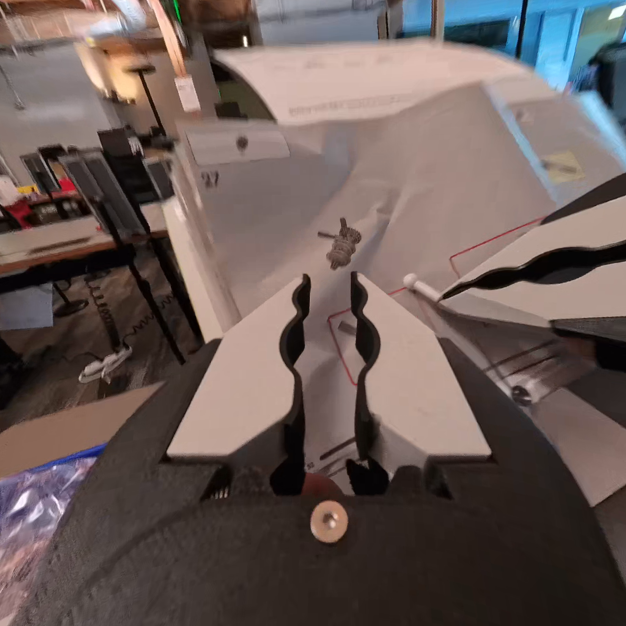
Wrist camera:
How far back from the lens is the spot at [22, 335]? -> 2462 millimetres
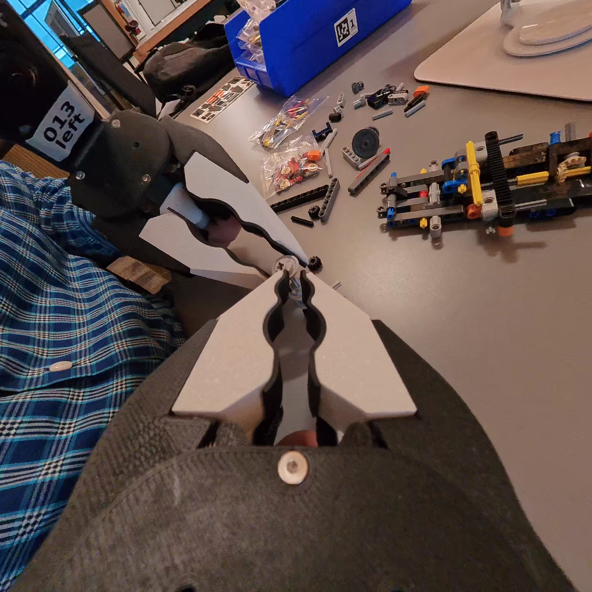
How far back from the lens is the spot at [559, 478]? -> 110 millimetres
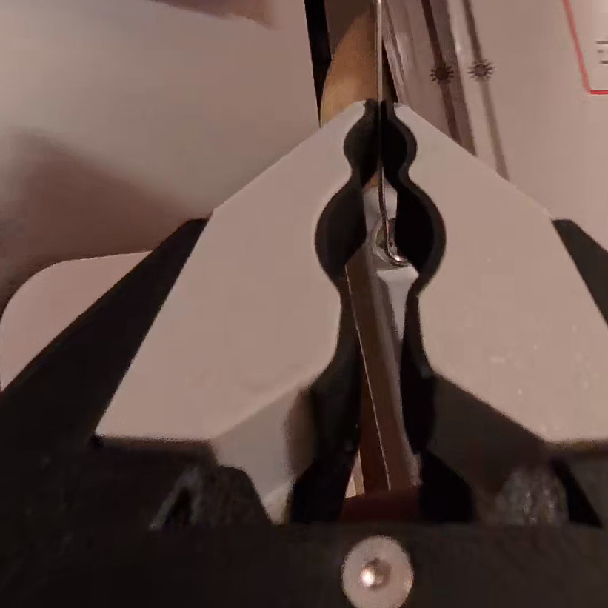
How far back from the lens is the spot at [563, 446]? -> 65 millimetres
